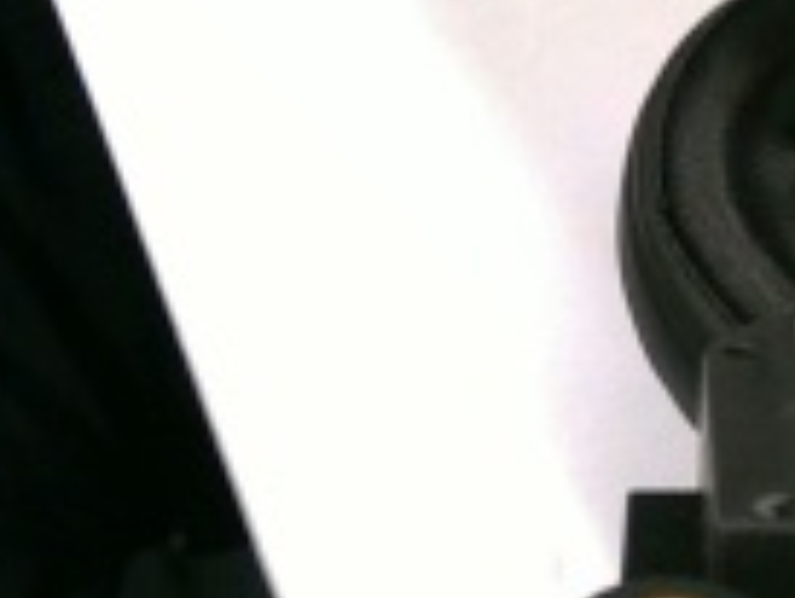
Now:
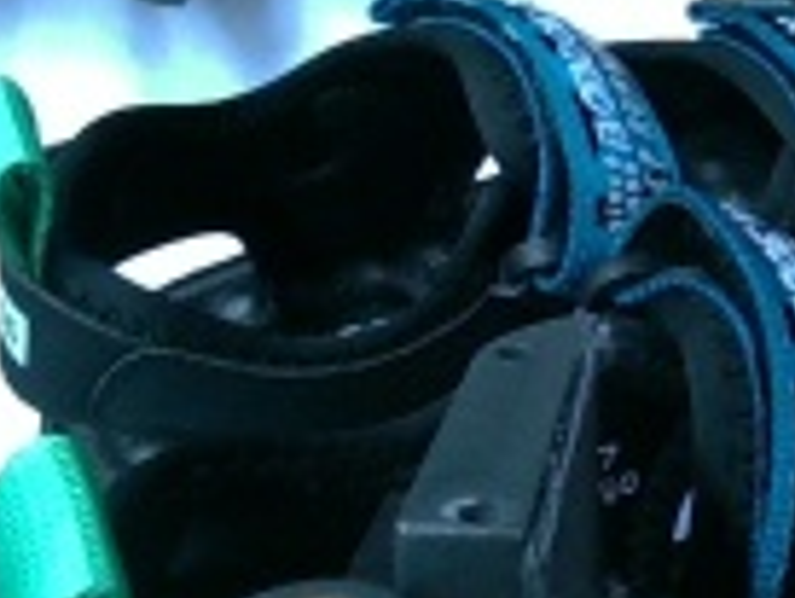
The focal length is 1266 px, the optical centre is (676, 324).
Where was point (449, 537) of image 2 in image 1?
on the gripper
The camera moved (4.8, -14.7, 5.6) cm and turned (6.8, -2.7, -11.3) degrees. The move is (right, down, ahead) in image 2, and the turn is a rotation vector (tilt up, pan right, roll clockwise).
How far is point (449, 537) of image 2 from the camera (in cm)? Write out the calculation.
Match in image 1: it moves with the camera, so can't triangulate
Estimated depth ~ 7.0 cm
